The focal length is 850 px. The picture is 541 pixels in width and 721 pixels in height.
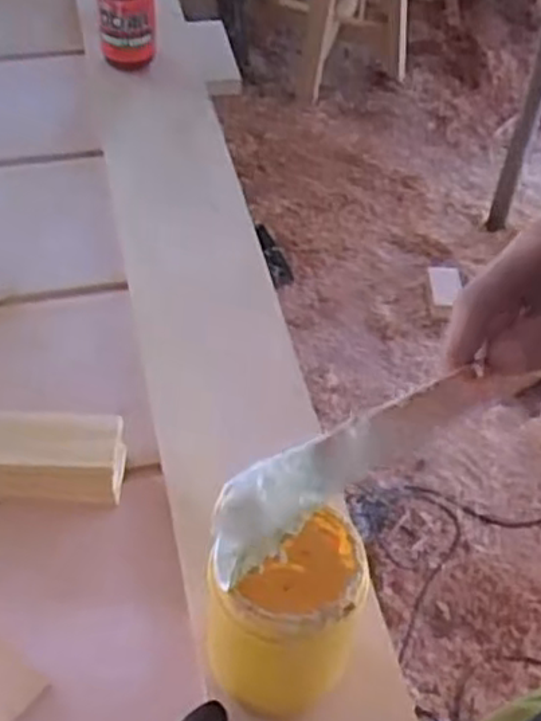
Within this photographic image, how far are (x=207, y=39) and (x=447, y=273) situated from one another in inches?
38.84

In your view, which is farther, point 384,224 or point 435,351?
point 384,224

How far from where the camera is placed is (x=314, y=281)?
2031mm

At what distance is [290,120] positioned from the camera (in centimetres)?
243.8

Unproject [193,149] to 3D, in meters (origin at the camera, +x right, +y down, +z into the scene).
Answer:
(-0.087, -0.238, 0.965)

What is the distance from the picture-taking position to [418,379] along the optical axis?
185.2 centimetres

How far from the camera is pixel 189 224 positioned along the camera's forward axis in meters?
0.863

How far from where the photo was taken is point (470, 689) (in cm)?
141.2

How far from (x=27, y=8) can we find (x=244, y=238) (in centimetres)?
61.6

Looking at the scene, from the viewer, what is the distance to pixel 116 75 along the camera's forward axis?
1.059 meters

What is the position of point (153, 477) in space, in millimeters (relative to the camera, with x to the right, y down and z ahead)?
(-97, 97, 699)

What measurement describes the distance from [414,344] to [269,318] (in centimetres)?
113.6

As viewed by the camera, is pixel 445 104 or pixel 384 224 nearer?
pixel 384 224

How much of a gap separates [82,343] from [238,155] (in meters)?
1.712

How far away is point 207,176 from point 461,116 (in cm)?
187.1

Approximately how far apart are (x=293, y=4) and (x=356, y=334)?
1.320 metres

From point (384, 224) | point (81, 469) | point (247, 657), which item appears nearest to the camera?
point (247, 657)

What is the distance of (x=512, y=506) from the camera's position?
5.275 feet

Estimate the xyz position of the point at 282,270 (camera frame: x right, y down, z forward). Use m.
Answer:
(0.028, -0.213, 2.026)

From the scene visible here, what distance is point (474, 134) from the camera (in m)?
2.512

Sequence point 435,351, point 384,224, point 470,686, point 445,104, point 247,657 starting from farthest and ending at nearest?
point 445,104 > point 384,224 > point 435,351 > point 470,686 > point 247,657

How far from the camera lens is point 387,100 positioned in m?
2.625

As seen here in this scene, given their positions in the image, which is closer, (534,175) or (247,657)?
(247,657)
